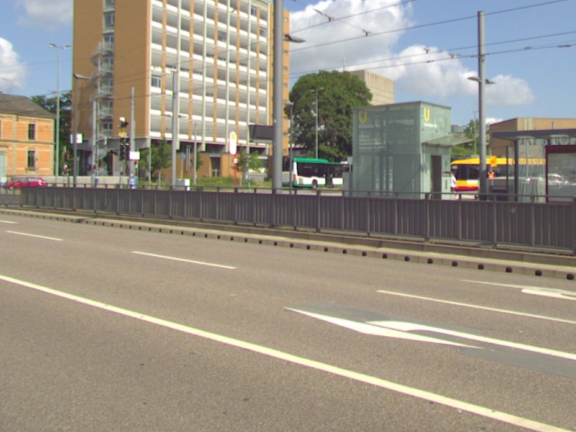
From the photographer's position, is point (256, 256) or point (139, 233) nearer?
point (256, 256)

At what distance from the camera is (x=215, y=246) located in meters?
13.6

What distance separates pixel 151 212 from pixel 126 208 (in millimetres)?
1379

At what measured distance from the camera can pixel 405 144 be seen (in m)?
25.0

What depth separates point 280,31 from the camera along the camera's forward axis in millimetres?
14597

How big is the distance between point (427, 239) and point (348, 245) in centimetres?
182

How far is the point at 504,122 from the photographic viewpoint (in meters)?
67.4

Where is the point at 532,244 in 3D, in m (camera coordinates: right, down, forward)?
(4.10, 0.47, 10.16)

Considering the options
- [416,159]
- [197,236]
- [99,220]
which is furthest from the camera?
[416,159]

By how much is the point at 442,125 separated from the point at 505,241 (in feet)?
54.4

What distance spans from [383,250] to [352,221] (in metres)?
1.21

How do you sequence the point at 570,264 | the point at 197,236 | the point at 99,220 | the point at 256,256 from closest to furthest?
the point at 570,264
the point at 256,256
the point at 197,236
the point at 99,220

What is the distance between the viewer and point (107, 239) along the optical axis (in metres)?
15.2

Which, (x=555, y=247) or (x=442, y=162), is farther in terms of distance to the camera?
(x=442, y=162)

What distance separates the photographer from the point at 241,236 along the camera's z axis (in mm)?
14774

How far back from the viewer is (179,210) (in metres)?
17.4

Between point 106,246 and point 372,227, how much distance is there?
567 cm

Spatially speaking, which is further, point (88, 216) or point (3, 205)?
point (3, 205)

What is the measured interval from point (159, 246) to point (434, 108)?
623 inches

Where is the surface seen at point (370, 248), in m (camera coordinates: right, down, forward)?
(1.64, 0.63, 12.26)

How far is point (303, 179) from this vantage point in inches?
2522

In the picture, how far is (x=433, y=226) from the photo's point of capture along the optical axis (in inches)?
455

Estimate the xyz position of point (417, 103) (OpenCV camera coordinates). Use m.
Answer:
(5.29, -4.46, 24.63)
